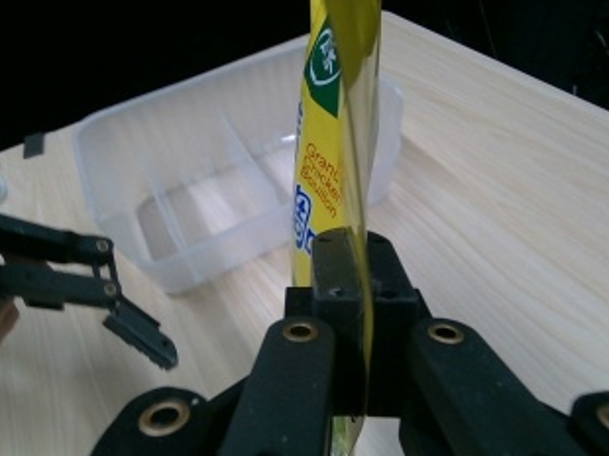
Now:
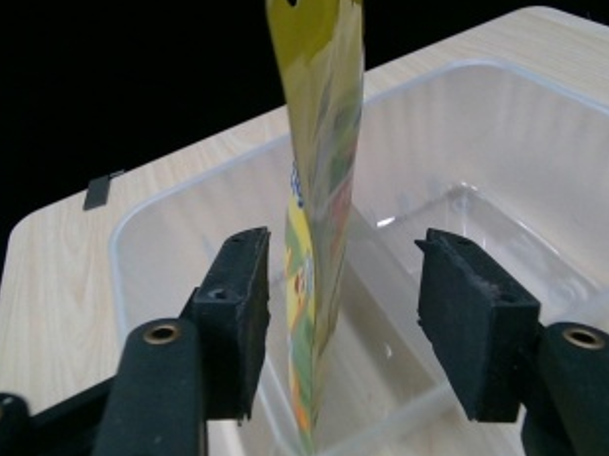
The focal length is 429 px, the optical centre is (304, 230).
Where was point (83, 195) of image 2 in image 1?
[21, 148]
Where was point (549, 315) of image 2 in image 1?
hidden
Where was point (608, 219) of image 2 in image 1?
[388, 133]
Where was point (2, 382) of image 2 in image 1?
out of view
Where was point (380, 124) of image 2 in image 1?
[256, 80]
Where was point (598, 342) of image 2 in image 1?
on the gripper
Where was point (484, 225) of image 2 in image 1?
hidden
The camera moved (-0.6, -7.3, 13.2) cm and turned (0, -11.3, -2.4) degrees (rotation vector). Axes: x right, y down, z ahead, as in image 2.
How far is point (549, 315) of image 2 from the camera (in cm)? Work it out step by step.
Same point in image 1: hidden, so can't triangulate
Depth ≈ 22.9 cm
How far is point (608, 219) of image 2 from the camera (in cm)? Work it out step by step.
Same point in image 1: (388, 133)
Lens distortion: small
Corrected for the turn = (388, 133) rotated by (0, 11.3, 2.4) degrees = (485, 133)
Disparity in x = 485 - 608 = -123 px
Pixels from centre = 485 - 304 = 181 px
Depth = (focal length · move right - pixels from centre · move ahead) / disparity = (429 · (-0.6) - 181 · 13.2) / (-123) = (-257.4 - 2389.2) / (-123) = -2646.6 / (-123) = 21.5 cm
